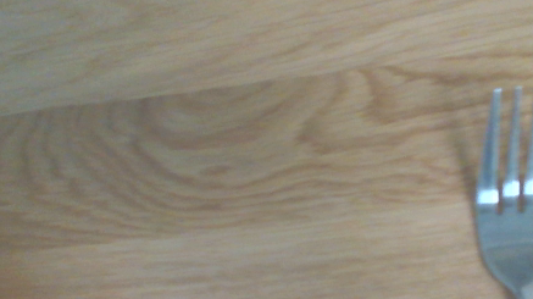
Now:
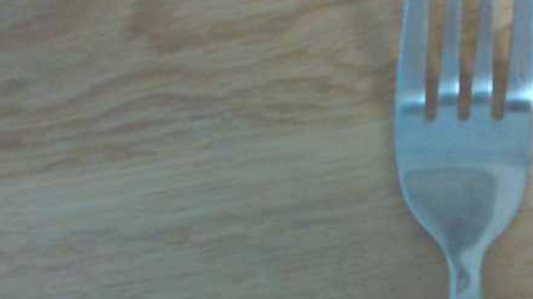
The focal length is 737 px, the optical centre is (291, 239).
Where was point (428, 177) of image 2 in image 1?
[485, 240]
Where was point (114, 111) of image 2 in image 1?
[281, 189]
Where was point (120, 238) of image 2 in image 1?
[281, 269]
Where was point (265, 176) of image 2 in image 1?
[377, 234]
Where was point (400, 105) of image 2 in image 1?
[468, 194]
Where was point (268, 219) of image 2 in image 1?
[379, 262]
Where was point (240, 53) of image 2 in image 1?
[365, 156]
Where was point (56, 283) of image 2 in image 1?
[238, 296]
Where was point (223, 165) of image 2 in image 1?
[351, 226]
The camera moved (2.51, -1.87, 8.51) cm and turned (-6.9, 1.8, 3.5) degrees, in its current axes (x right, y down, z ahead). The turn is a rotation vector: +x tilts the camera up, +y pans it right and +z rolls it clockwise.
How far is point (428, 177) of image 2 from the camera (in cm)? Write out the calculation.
Match in image 1: (485, 240)
Lens distortion: small
Without the rotation = (485, 240) rotated by (6.9, -1.8, -3.5) degrees = (459, 140)
Disparity in y = 140 - 177 = -37 px
Pixels from centre = 140 - 239 = -99 px
Depth = (focal length · move down - pixels from centre · move ahead) / disparity = (737 · (-1.87) - (-99) · 8.51) / (-37) = (-1378.19 - (-842.49)) / (-37) = -535.7 / (-37) = 14.5 cm
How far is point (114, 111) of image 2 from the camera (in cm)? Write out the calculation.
Match in image 1: (281, 189)
Lens distortion: small
Without the rotation = (281, 189) rotated by (6.9, -1.8, -3.5) degrees = (252, 100)
Disparity in x = 252 - 114 = 138 px
Pixels from centre = 252 - 291 = -39 px
Depth = (focal length · move right - pixels from centre · move ahead) / disparity = (737 · 2.51 - (-39) · 8.51) / 138 = (1849.87 - (-331.89)) / 138 = 2181.76 / 138 = 15.8 cm
